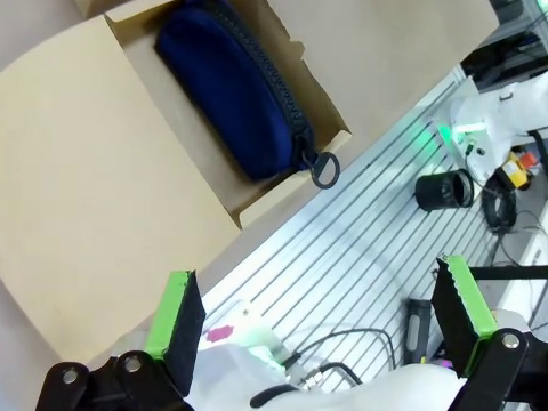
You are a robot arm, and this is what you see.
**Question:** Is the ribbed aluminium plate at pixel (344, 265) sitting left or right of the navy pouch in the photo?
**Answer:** right

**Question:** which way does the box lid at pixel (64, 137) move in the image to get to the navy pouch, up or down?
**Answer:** up

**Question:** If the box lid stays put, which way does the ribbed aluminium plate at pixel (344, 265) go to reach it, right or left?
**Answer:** left

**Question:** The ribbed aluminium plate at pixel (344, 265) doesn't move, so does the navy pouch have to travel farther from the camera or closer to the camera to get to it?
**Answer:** farther

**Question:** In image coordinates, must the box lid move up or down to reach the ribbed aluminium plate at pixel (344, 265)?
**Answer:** down

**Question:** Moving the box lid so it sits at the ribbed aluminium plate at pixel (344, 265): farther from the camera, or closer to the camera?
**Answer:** farther

